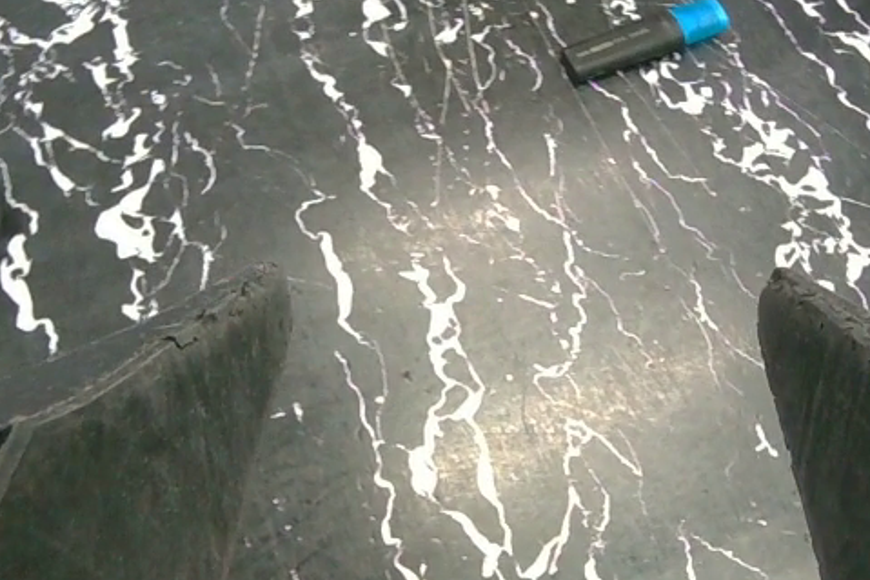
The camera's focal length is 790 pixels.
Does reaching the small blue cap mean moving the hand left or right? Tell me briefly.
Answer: Compared with the jaws, the small blue cap is off to the right.
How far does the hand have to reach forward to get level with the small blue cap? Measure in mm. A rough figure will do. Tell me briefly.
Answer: The approach depth from the fingertips to the small blue cap is about 300mm.
